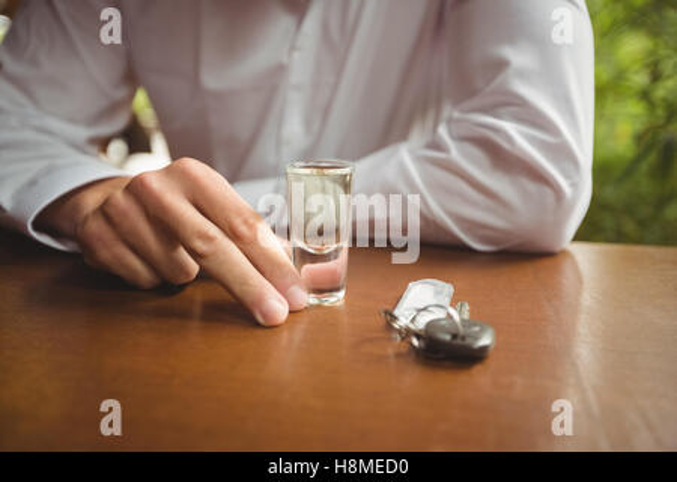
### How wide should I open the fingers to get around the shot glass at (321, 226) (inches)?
around 1.6 in

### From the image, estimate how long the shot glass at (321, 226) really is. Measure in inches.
around 3.7 in

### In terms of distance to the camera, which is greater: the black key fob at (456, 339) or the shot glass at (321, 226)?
the shot glass

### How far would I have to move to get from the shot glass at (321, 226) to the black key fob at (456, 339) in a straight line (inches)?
around 4.9 in

